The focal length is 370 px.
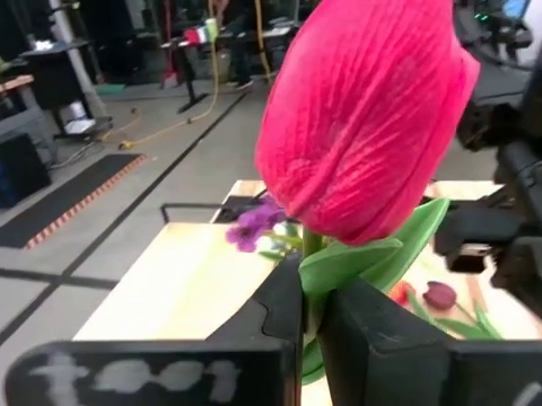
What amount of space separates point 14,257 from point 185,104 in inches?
115.40

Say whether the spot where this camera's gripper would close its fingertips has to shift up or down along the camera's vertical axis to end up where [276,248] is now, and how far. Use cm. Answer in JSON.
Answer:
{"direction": "down", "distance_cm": 3.2}

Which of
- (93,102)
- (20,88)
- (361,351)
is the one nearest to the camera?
(361,351)

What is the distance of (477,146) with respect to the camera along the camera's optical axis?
0.373 metres

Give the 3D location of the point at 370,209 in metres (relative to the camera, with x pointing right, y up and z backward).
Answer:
(0.020, -0.001, -0.073)

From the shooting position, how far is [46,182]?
301.7cm

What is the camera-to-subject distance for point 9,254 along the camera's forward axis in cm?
223.9

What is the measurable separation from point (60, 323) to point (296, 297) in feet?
6.465

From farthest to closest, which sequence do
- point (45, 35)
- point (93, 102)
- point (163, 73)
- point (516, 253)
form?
point (163, 73) > point (93, 102) > point (45, 35) > point (516, 253)

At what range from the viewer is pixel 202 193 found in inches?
102.74

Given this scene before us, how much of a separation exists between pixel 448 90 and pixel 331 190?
0.028 meters

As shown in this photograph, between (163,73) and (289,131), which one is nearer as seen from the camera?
(289,131)

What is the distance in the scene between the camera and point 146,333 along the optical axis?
396mm

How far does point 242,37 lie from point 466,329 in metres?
3.790

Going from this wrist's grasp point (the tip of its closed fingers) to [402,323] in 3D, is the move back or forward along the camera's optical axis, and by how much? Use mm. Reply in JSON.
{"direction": "back", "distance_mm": 46}

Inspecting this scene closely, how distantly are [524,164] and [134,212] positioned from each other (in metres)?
2.476

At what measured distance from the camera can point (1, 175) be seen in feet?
8.784

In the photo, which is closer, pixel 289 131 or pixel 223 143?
pixel 289 131

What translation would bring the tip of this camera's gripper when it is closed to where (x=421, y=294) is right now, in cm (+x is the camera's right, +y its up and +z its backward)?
(22.9, -12.7, -46.8)

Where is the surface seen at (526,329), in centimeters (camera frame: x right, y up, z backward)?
(35.7, -17.7, -49.6)

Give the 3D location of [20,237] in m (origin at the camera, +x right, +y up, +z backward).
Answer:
(-1.632, -0.225, -2.393)

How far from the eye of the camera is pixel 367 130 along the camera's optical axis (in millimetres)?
69

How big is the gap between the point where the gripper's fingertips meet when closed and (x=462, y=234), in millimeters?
192

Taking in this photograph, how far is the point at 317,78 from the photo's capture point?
6.9cm

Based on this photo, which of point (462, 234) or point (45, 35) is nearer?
point (462, 234)

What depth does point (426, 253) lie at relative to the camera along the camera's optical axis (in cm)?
66.0

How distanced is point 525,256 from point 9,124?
3592 millimetres
